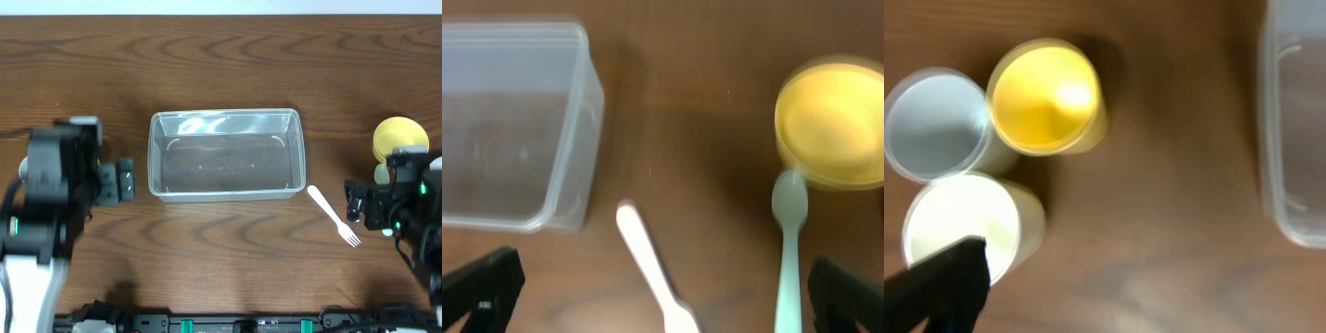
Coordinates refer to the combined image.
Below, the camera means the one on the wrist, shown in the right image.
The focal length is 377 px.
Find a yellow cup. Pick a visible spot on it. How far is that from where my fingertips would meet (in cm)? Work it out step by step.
Where the fingertips would meet: pixel (1159, 258), depth ≈ 9.5 cm
Yellow cup: pixel (1046, 98), depth ≈ 32.2 cm
Ahead = object depth − fingertip depth = 32.2 − 9.5 = 22.7 cm
Right of the fingertips ≈ -9.9 cm
Down from the fingertips ≈ -5.6 cm
Distance = √(ahead² + right² + down²) = √(22.7² + (-9.9)² + (-5.6)²) = 25.4 cm
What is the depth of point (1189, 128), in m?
0.331
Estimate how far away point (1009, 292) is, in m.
0.317
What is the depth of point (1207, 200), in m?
0.321
